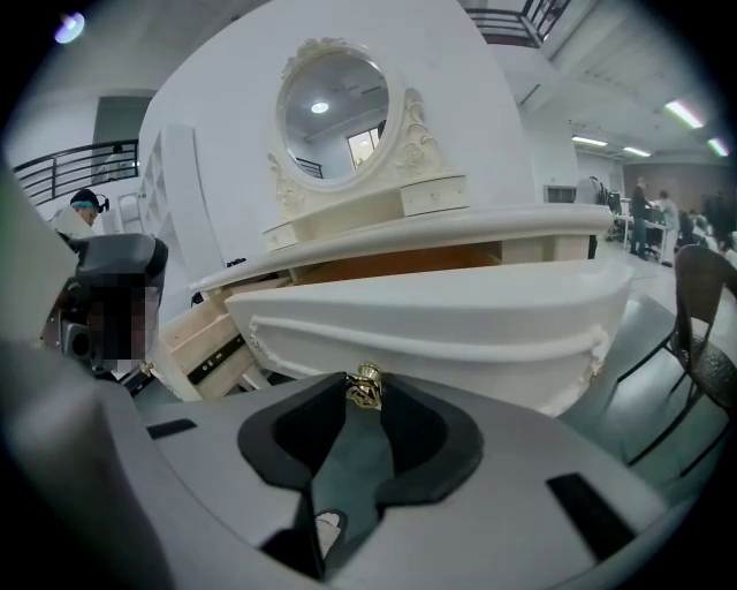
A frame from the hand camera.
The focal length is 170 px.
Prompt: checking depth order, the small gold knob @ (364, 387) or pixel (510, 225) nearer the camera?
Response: the small gold knob @ (364, 387)

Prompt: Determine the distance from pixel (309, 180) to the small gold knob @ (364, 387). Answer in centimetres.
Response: around 71.6 cm

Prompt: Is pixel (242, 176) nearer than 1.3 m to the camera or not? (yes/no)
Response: yes

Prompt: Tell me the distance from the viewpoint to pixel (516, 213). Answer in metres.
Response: around 0.129 m

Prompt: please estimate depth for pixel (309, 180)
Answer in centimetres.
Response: around 58.1 cm

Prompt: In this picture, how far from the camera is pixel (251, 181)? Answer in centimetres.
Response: around 68.0 cm

